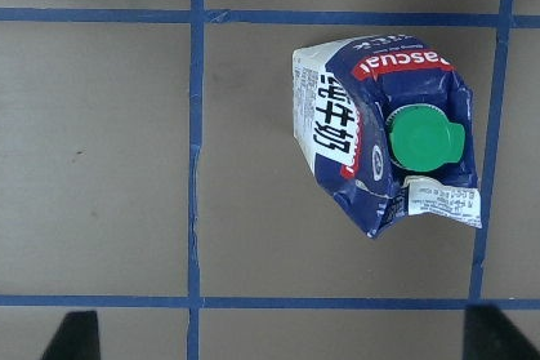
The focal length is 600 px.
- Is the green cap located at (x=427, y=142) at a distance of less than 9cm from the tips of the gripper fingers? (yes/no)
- No.
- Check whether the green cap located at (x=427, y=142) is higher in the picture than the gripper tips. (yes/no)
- Yes.
